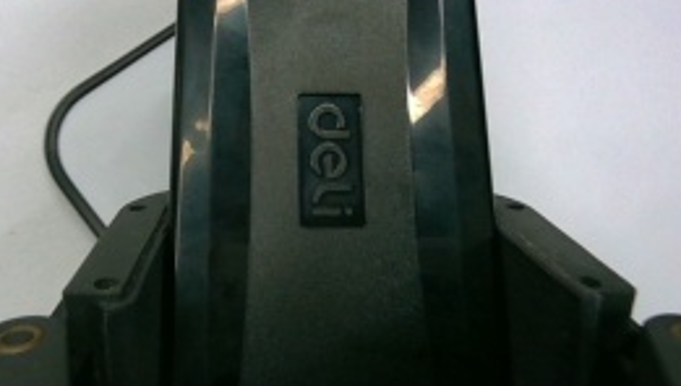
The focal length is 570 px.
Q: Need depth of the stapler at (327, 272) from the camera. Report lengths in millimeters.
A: Roughly 78 mm from the viewpoint.
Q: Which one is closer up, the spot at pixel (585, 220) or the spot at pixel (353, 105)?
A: The nearer one is the spot at pixel (353, 105).
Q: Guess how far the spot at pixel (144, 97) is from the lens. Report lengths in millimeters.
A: It's 150 mm away.
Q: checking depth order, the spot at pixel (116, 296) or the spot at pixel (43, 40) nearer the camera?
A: It looks like the spot at pixel (116, 296) is nearer.
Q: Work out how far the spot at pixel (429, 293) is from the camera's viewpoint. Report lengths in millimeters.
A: Roughly 81 mm from the viewpoint.
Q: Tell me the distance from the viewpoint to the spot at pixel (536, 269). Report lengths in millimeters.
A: 78 mm or so.
